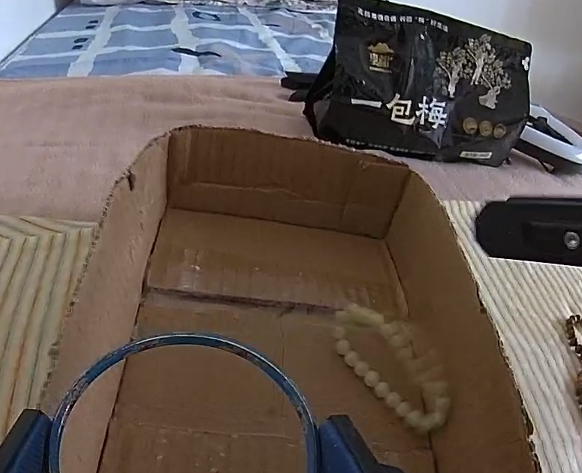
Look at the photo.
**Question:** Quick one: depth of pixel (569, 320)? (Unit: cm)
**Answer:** The depth is 30.5 cm.

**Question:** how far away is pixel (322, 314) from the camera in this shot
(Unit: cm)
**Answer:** It's roughly 25.5 cm from the lens.

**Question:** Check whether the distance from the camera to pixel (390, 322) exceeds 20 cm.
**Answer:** Yes

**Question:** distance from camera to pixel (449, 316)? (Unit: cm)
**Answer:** Close to 22.8 cm.

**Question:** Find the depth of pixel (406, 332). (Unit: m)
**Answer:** About 0.255 m from the camera.

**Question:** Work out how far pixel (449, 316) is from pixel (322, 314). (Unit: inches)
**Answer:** Close to 2.8 in.

